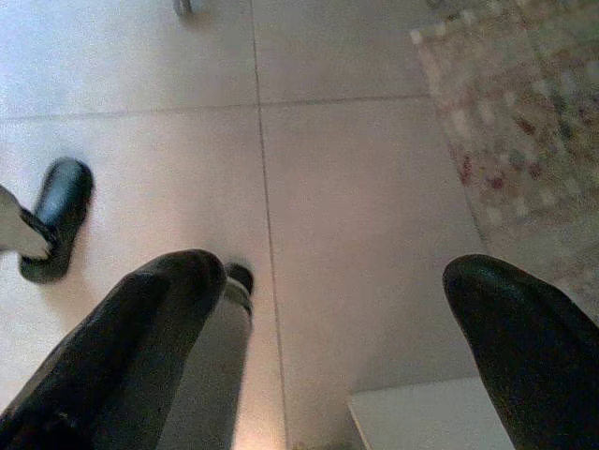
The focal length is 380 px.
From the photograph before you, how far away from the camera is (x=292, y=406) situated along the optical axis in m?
0.609

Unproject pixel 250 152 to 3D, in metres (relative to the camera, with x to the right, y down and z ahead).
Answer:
(-0.075, -0.104, 0.576)

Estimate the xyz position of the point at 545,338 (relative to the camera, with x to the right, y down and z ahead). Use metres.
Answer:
(0.045, 0.021, 0.068)

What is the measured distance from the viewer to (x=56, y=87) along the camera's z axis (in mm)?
548

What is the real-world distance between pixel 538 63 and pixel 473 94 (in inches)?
4.89

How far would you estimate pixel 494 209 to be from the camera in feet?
2.101

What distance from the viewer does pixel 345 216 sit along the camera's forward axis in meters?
0.592

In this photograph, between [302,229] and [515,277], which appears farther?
[302,229]

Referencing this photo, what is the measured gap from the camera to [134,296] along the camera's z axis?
7.0 cm

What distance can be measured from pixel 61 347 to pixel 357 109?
1.906 ft

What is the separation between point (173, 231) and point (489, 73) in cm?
57.2

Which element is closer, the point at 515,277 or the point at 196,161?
the point at 515,277

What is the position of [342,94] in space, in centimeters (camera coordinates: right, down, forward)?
(6.6, -19.7, 58.8)

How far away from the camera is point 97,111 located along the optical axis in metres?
0.555

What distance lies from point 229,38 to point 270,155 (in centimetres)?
18.2

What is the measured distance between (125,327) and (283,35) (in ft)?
1.929

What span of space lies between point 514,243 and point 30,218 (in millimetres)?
738

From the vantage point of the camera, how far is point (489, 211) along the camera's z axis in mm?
640

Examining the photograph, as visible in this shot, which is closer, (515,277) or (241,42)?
(515,277)

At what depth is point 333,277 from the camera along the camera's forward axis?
594 millimetres

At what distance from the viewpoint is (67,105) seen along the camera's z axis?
0.551 m
